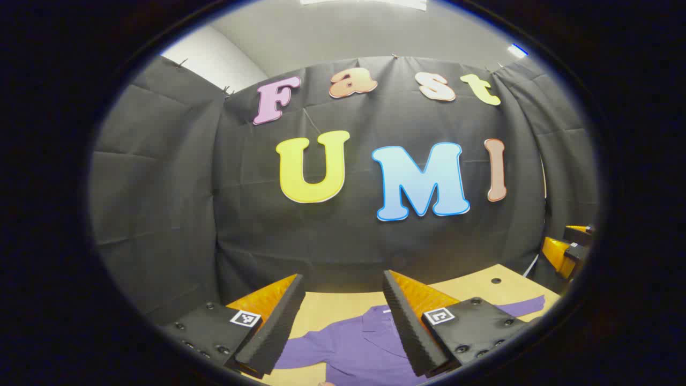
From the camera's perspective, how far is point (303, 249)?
72.0 cm

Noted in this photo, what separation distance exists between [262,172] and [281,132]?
11.02 inches

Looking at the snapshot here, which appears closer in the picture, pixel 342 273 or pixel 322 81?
pixel 342 273

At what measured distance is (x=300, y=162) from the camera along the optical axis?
2.582 feet

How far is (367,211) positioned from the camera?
68.6 centimetres

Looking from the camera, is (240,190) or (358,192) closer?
(358,192)

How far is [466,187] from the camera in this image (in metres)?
0.60

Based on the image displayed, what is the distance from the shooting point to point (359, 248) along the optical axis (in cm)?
67.6

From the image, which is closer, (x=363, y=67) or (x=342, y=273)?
(x=342, y=273)

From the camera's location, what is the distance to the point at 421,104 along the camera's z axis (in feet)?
2.24

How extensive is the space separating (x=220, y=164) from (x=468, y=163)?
1.40 meters

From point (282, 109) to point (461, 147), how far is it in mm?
1014

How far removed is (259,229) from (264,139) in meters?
0.57

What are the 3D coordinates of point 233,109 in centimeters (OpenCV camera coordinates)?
(-84.0, -73.9, 94.0)

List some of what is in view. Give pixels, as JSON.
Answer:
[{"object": "wooden table", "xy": [483, 284]}, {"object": "purple garment", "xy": [353, 349]}]

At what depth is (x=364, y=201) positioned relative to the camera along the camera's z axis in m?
0.69

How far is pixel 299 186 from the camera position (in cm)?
76.7

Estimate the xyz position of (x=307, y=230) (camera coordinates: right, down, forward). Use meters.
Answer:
(-0.160, 0.179, 0.727)
